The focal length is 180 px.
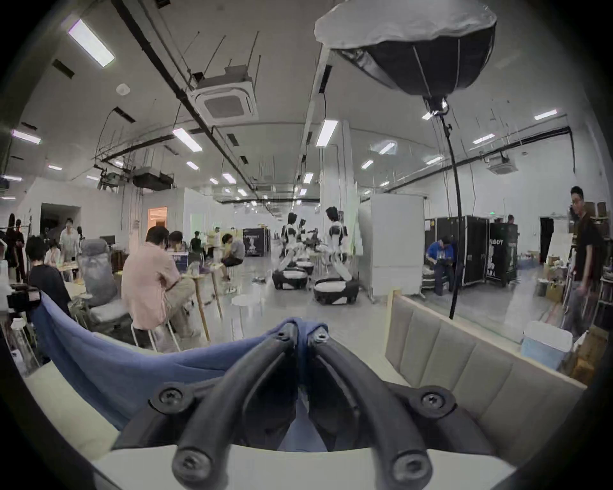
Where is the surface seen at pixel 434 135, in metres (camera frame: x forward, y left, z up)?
(4.665, -4.574, 3.937)

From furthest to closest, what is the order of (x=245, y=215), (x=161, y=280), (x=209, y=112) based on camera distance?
1. (x=245, y=215)
2. (x=209, y=112)
3. (x=161, y=280)

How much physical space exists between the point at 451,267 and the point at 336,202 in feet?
11.988

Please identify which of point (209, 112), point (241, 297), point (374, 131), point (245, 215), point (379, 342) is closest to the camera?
point (379, 342)

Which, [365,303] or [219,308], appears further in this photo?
[365,303]

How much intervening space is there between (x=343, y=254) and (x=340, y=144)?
4.128 metres

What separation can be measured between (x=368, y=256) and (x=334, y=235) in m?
0.776

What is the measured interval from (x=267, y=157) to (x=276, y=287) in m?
5.502

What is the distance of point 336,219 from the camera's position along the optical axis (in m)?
2.799

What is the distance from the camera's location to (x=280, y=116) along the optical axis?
4553mm

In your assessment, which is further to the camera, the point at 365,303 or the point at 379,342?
the point at 365,303

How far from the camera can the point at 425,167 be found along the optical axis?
5.888 meters

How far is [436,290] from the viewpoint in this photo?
110.89 inches

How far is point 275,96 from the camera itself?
11.847 ft

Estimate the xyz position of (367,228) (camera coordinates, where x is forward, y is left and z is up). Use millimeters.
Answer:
(3027, -1050, 284)

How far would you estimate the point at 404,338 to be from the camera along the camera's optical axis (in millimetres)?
643

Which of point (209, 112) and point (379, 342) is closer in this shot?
point (379, 342)

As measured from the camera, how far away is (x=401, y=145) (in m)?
5.689

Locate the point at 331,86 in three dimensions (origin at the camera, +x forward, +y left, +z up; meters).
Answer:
(3.293, -0.608, 3.877)

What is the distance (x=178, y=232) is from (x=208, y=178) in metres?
5.374

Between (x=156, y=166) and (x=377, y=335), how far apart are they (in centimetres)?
763.9

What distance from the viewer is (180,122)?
10.445 feet

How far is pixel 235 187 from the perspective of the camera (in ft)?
22.846
